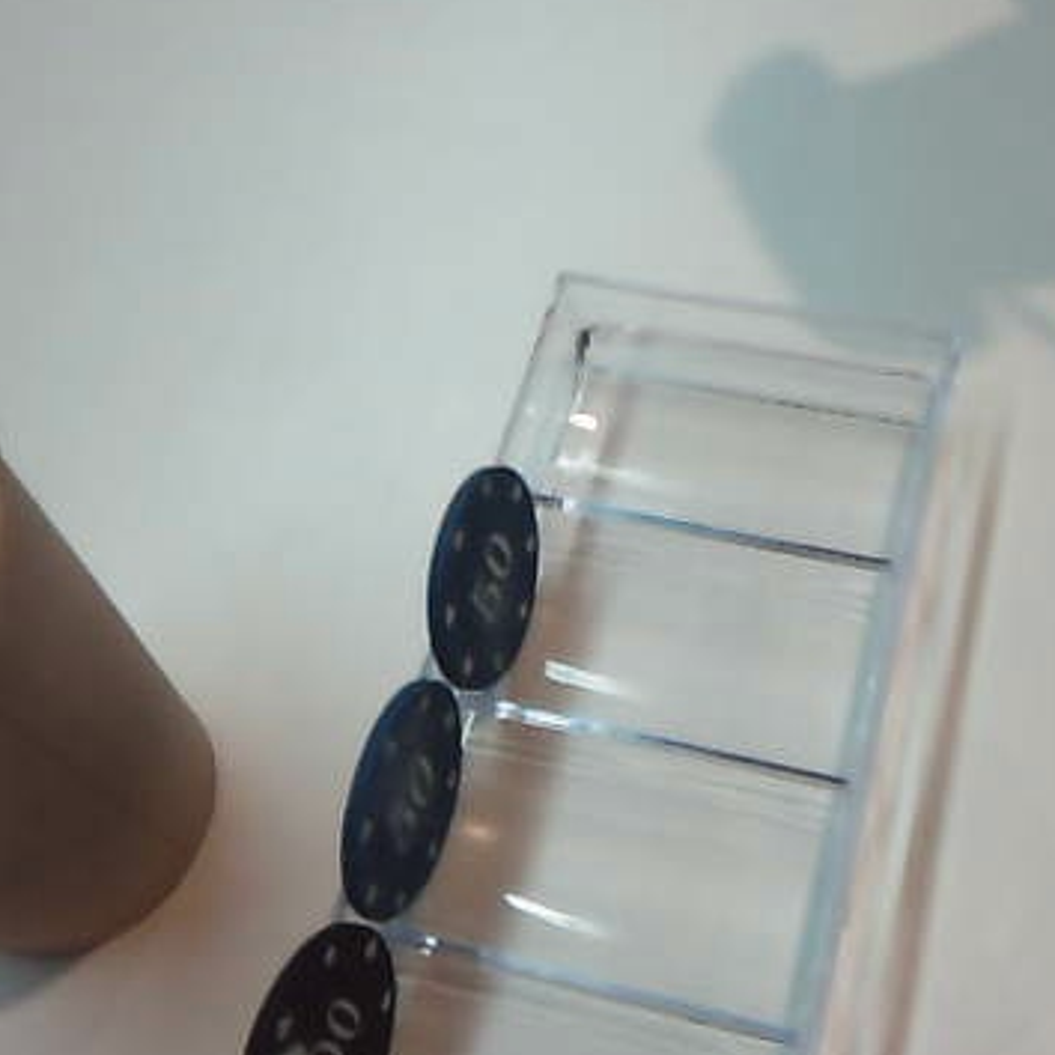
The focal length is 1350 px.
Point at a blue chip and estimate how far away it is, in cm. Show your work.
Position in the image: (481, 591)
Edge pixels: (469, 689), (496, 468)
Apparent size = sqrt((496 - 469)^2 + (689 - 468)^2) = 223 px
True size ≈ 3.7 cm
Depth = focal length * true size / apparent size = 1350 * 3.7 / 223 = 22.4 cm
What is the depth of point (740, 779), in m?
0.232
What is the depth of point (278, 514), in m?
0.265
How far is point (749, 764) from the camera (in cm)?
23.2
